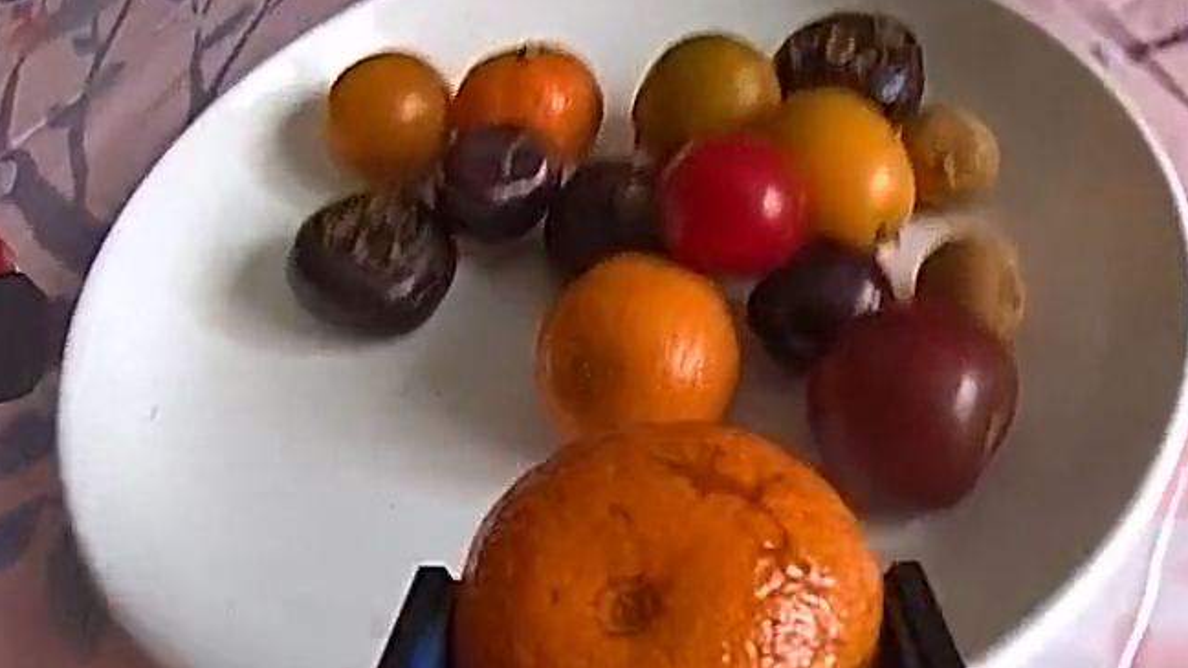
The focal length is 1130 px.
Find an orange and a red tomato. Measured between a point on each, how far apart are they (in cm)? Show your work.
Orange: pixel (668, 615), depth: about 10.0 cm
Red tomato: pixel (739, 210), depth: about 22.4 cm
Difference in the image plane: about 4.9 cm
Depth difference = 22.4 - 10.0 = 12.4 cm
Distance = sqrt(difference in the image plane^2 + depth difference^2) = sqrt(4.9^2 + 12.4^2) = 13.3 cm
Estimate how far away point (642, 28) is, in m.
0.32
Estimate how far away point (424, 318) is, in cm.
26.1
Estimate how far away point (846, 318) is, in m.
0.23
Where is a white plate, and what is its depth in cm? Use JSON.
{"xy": [259, 474], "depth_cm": 24.2}
